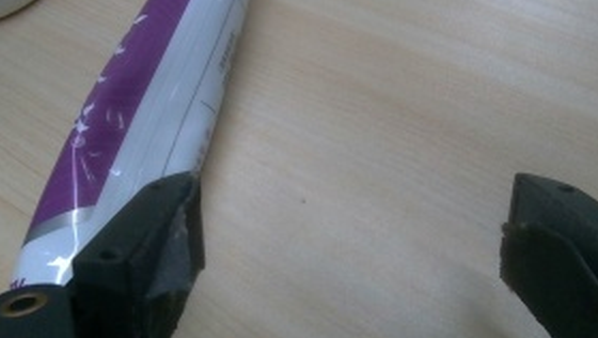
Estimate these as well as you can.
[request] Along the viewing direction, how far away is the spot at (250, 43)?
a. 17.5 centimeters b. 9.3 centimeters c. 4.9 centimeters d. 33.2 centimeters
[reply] a.
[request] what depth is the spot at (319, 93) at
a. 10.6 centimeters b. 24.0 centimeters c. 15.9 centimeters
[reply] c.
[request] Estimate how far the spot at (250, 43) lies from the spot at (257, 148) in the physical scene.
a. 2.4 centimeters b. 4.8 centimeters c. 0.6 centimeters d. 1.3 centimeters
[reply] b.
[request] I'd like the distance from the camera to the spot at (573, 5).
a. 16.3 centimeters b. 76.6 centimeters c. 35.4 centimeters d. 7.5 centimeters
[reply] a.
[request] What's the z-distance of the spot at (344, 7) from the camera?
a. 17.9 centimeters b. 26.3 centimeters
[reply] a.
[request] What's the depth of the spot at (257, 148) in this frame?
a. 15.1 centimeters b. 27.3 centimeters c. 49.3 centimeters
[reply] a.
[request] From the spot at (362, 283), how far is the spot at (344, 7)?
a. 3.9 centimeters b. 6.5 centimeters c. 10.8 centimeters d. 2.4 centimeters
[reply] c.
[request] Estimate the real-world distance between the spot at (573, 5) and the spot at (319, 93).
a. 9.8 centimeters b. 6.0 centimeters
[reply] a.
